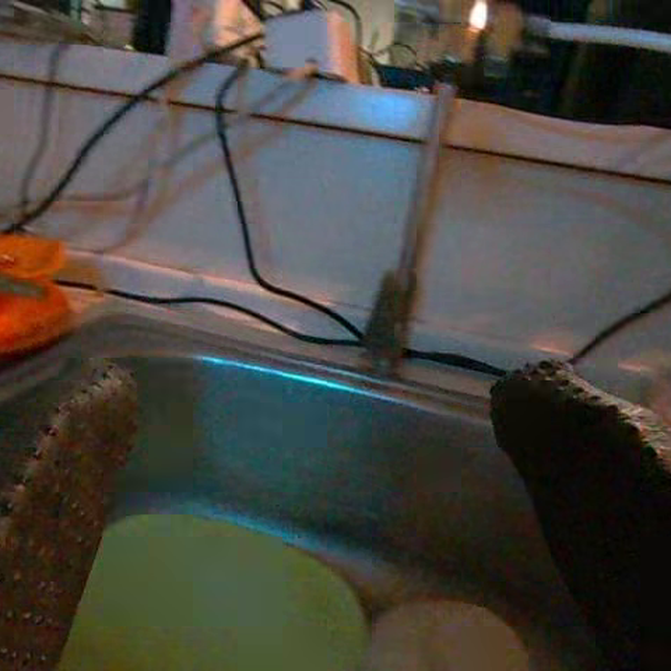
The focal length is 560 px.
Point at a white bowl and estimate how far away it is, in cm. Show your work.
Pixel: (450, 642)
Endpoints: (372, 634), (517, 634)
Size in the image = 517 − 372 = 145 px
Physical size ≈ 10.2 cm
Depth = focal length × physical size ÷ size in the image = 560 × 10.2 ÷ 145 = 39.4 cm
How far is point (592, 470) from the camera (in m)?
0.076
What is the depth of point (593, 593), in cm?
7.5
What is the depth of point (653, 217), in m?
0.443
